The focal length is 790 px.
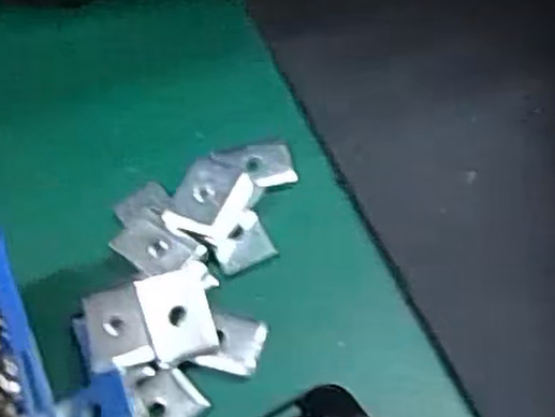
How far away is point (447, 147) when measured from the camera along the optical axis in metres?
0.29

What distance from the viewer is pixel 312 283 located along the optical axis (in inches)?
10.74

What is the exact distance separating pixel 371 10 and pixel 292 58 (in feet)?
0.12

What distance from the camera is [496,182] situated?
28.4 cm

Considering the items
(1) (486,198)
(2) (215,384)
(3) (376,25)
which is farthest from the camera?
(3) (376,25)

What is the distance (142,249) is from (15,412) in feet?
0.22

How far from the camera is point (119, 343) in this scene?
254 mm

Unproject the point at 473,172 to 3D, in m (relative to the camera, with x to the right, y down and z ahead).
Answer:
(0.071, -0.013, 0.286)

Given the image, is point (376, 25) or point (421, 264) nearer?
point (421, 264)

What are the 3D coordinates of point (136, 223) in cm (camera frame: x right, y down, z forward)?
(-4.9, 0.5, 27.4)

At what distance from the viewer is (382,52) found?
0.31 metres

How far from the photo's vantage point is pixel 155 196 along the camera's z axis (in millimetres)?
282

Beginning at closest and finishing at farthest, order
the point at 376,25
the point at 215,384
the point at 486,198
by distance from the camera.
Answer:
the point at 215,384
the point at 486,198
the point at 376,25

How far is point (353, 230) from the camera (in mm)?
281

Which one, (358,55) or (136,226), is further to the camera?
(358,55)

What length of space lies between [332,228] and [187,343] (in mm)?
67

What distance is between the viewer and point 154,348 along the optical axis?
25.2 cm

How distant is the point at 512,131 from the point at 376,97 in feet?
0.17

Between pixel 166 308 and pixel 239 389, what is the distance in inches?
1.38

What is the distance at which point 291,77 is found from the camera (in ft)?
1.03

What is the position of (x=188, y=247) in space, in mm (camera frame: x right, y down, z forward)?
(-30, 13, 270)

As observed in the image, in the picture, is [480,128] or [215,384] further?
[480,128]

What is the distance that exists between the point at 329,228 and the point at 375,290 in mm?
28
